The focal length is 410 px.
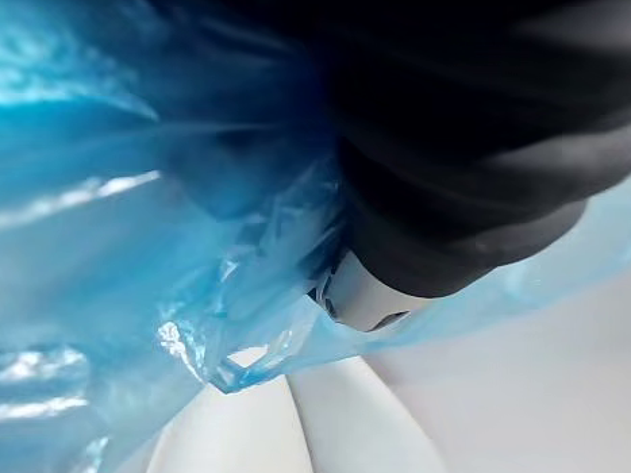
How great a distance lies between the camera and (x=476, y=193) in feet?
0.224

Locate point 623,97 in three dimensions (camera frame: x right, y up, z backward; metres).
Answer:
(0.039, 0.018, -0.054)

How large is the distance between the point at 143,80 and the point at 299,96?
0.113 feet

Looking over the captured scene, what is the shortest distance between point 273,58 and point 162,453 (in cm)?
61.9

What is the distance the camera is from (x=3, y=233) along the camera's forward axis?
0.105 meters

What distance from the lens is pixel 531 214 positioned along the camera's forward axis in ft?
0.236

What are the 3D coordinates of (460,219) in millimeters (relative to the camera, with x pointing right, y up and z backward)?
(27, 3, -78)

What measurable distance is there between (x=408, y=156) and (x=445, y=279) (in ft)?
0.104

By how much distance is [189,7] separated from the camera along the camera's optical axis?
83 millimetres

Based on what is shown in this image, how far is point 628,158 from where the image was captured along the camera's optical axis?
0.066m

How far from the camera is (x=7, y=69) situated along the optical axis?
93 millimetres

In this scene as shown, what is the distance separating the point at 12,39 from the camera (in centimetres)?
9.2

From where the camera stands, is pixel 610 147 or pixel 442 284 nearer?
pixel 610 147

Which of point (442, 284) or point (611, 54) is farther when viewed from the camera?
point (442, 284)

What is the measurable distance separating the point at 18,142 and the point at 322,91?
7.5 centimetres

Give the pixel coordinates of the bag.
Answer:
(47, 191)

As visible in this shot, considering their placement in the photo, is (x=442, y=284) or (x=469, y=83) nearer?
(x=469, y=83)

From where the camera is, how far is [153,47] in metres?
0.092
